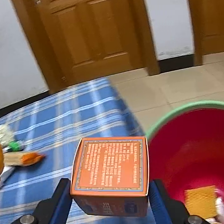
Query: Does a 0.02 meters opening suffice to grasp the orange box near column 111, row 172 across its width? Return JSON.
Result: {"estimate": false}
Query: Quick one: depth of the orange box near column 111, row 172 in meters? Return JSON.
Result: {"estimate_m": 0.115}
